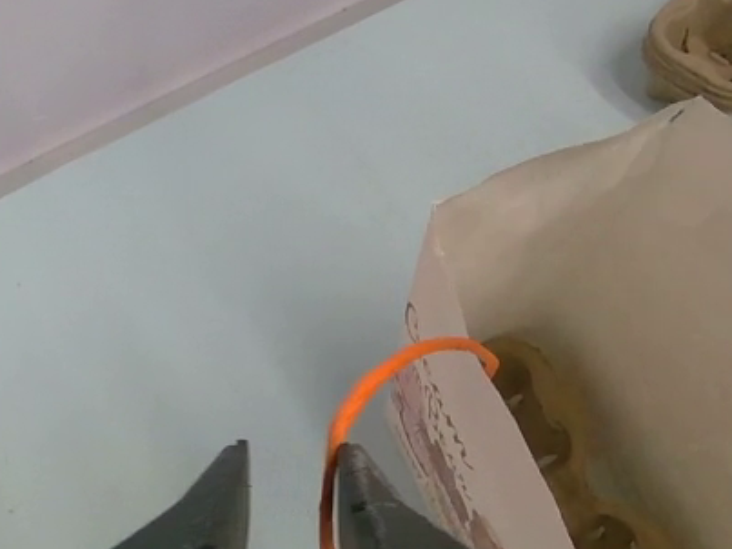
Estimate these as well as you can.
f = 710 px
Quick one: is the bag at 658,277 right or left of the gripper in the frame? right
If the gripper moves 30 cm forward, will its fingertips undershoot the bag at 658,277? Yes or no? no
